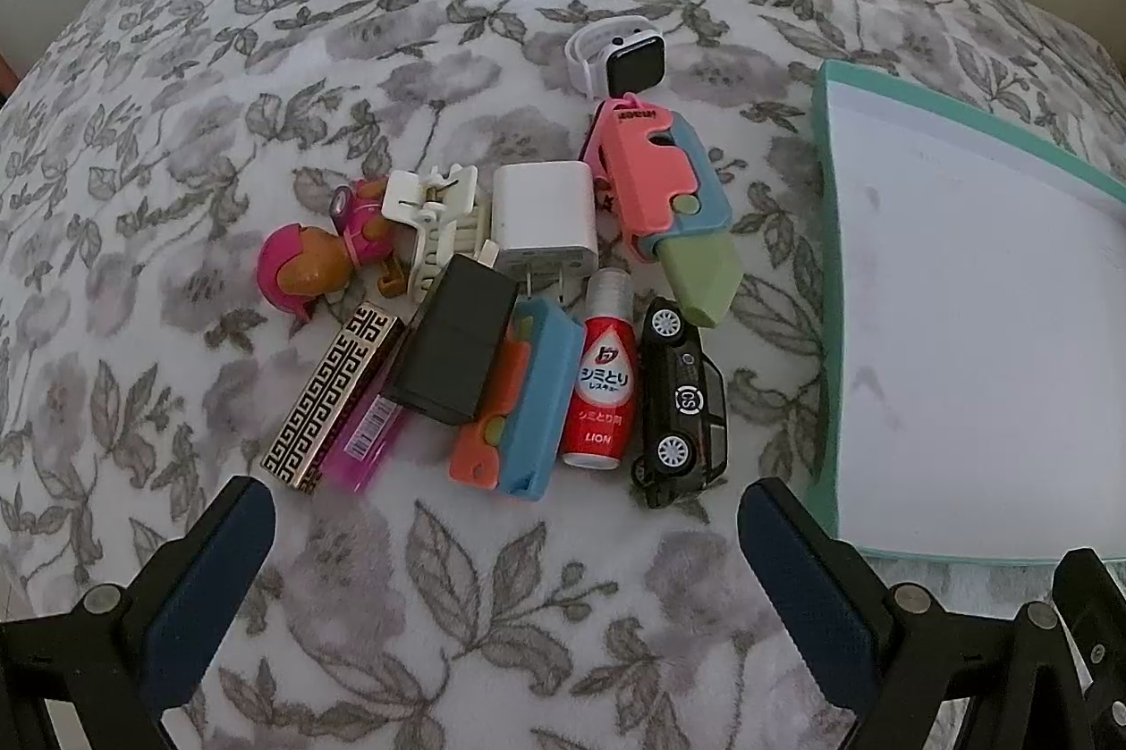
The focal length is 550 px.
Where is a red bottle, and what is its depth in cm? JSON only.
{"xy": [606, 382], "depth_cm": 18.5}
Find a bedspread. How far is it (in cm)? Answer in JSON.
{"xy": [448, 677], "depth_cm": 16.6}
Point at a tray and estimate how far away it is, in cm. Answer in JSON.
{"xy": [940, 459], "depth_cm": 16.6}
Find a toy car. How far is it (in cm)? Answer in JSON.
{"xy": [686, 430], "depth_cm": 16.3}
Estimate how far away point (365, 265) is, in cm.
22.6
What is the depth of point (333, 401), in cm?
19.9
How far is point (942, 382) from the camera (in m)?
0.177
